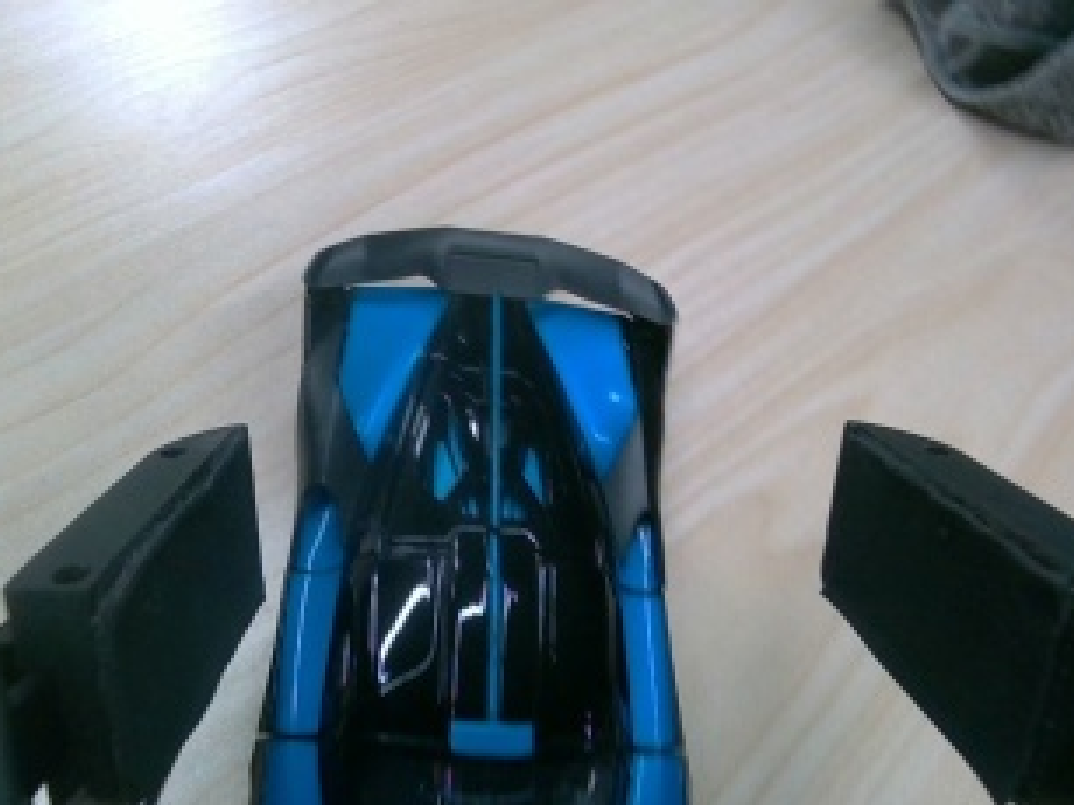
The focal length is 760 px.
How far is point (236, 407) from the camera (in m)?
0.156
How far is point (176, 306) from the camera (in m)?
0.165
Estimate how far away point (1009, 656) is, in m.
0.068
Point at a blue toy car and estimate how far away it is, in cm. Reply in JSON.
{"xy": [470, 708], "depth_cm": 11.2}
